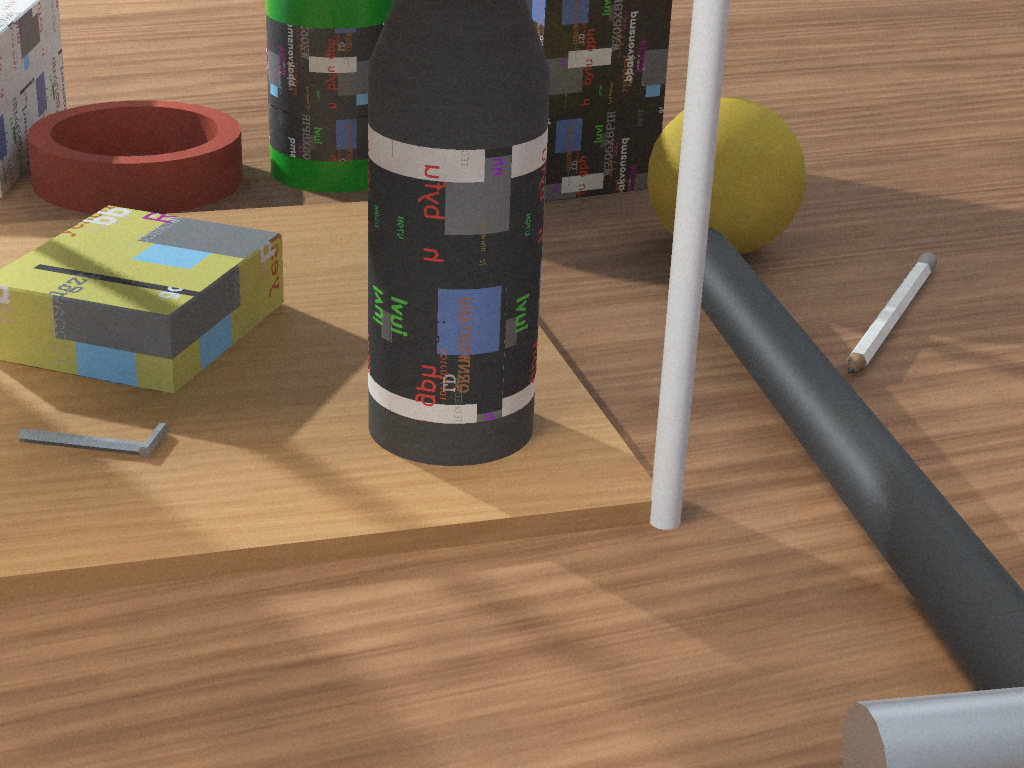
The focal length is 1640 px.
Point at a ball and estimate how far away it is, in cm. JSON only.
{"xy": [741, 176], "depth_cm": 66.4}
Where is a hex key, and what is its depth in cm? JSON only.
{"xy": [96, 441], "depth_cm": 51.3}
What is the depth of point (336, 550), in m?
0.475
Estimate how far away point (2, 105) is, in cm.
73.2
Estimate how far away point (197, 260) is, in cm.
58.2
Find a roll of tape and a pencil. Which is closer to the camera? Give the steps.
Roll of tape: at (135, 175), depth ≈ 71.6 cm
Pencil: at (891, 313), depth ≈ 63.7 cm
Depths: 63.7 < 71.6
Answer: pencil
